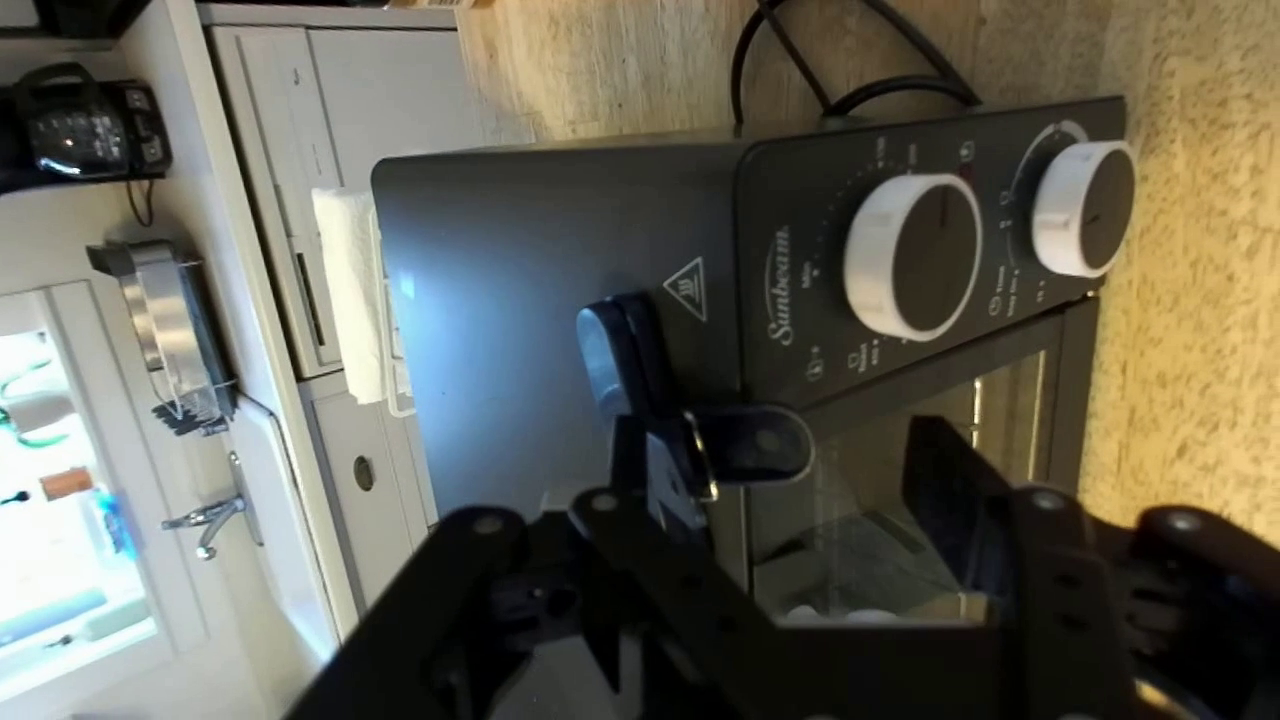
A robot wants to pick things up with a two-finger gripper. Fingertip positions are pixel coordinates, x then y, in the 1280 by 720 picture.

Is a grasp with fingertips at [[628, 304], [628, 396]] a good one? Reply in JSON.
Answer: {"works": false, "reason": "too_narrow"}

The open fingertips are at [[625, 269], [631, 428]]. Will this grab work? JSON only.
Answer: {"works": true}

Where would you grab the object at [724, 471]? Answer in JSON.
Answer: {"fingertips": [[640, 463], [698, 353]]}

